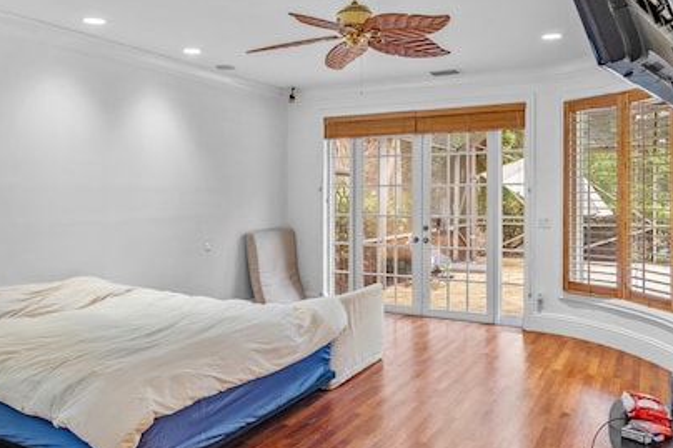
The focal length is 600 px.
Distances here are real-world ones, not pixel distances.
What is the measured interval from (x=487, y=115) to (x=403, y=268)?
191cm

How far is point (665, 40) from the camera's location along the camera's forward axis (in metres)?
1.62

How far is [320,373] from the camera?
13.4ft

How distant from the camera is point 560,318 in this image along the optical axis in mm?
5747

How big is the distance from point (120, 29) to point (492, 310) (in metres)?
4.37

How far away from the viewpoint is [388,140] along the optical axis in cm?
669

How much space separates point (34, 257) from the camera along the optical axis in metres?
4.28

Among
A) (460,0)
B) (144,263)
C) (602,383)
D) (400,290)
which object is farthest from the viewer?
(400,290)

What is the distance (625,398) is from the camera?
2269mm

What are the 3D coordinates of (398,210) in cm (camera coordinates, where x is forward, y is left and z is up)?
(669, -70, 16)

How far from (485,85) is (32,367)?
15.7ft

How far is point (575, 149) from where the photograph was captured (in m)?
5.54

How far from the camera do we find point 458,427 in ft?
11.9

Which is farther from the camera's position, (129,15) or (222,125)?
(222,125)

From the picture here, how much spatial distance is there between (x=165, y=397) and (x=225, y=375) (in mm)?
408

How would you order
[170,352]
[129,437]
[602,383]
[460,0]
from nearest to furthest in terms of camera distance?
[129,437], [170,352], [460,0], [602,383]

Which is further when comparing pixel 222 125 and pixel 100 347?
pixel 222 125

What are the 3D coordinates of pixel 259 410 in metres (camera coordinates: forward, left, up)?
(3.43, 0.43, -1.03)

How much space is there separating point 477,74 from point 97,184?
3.73 metres

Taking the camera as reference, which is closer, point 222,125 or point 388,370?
point 388,370

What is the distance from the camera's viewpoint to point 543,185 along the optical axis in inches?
228

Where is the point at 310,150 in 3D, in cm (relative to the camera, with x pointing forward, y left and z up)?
(700, 31, 87)

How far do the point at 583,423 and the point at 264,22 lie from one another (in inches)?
129
